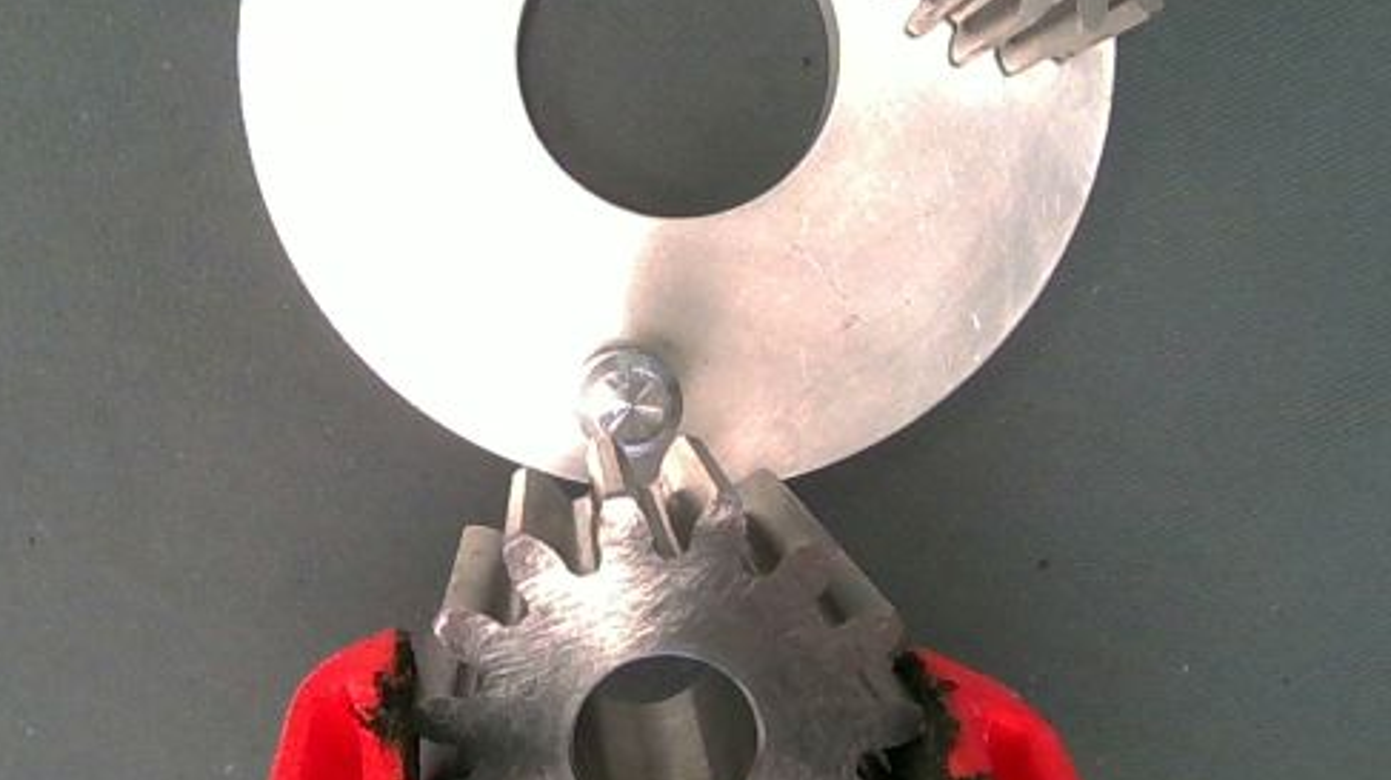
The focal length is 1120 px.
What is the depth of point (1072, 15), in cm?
14.8
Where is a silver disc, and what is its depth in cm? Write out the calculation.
Position in the image: (821, 312)
Edges: (244, 95), (1109, 95)
Apparent span = 1109 − 244 = 865 px
Real span ≈ 13.5 cm
Depth = focal length × real span ÷ apparent span = 1120 × 13.5 ÷ 865 = 17.5 cm
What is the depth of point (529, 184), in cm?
17.4
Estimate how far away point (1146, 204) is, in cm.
18.0
